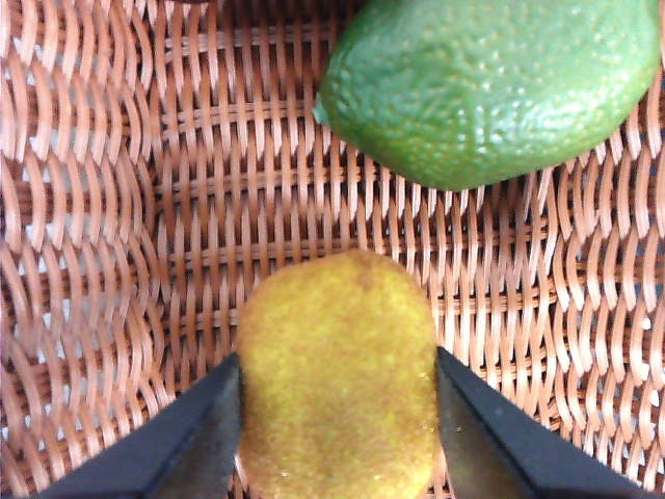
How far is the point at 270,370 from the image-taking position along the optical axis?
0.111m

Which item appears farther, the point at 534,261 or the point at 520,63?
the point at 534,261

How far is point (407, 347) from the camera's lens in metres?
0.114

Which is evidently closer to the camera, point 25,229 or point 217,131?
point 25,229

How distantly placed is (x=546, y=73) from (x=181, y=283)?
119 mm

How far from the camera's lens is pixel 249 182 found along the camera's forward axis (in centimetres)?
15.2

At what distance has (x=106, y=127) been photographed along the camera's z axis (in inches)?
5.33

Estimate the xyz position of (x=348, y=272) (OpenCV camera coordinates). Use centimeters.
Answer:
(0.2, 0.6, 12.5)

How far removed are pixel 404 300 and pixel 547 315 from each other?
6.5 centimetres

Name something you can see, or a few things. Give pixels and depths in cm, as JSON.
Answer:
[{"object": "golden fruit", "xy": [337, 373], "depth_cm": 11.2}, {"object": "green fruit", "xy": [488, 83], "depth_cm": 10.3}]

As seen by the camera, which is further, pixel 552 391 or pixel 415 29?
pixel 552 391

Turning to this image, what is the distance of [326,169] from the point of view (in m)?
0.153

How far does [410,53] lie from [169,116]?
0.082 meters

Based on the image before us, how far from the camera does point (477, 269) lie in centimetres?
15.8

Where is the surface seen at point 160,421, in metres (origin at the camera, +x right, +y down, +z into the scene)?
(-0.033, 0.031, 0.087)

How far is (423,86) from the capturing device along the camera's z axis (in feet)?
0.347

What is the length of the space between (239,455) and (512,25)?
0.385ft

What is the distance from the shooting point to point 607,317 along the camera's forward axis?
14.9 cm
